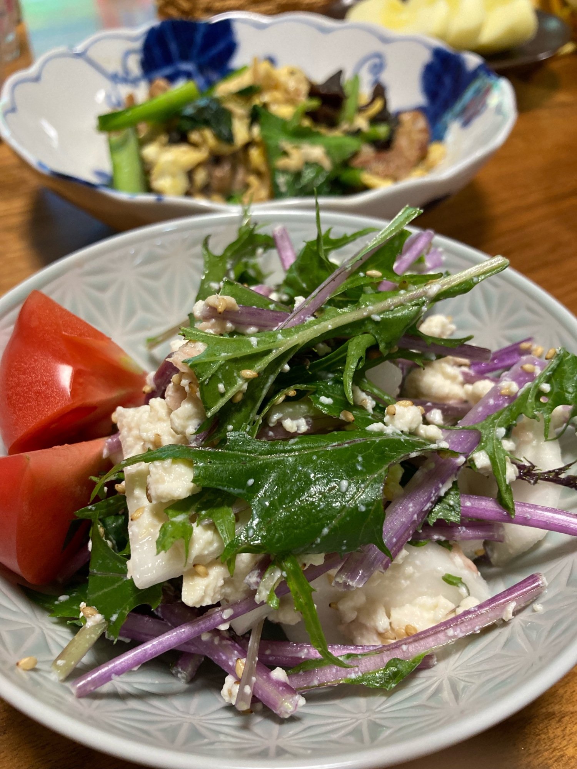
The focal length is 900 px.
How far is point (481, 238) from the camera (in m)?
0.44
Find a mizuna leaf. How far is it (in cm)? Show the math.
Pixel: (301, 486)
Edges: (121, 466), (424, 452)
Apparent size = √((424 - 121)² + (466 - 452)²) = 303 px
Physical size ≈ 7.7 cm
Distance from the camera = focal length · physical size / apparent size = 900 · 7.7 / 303 = 22.9 cm
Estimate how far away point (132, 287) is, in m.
0.33
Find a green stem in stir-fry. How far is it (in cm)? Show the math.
Pixel: (126, 161)
Edges: (120, 130), (131, 191)
Apparent size = √((131 - 120)² + (191 - 130)²) = 62 px
Physical size ≈ 3.0 cm
Distance from the camera = focal length · physical size / apparent size = 900 · 3.0 / 62 = 43.5 cm
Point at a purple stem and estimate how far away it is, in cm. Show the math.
Pixel: (183, 634)
Edges: (72, 687), (340, 558)
Apparent size = √((340 - 72)² + (687 - 558)²) = 297 px
Physical size ≈ 7.9 cm
Distance from the camera = focal length · physical size / apparent size = 900 · 7.9 / 297 = 23.9 cm
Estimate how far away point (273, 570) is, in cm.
23.1
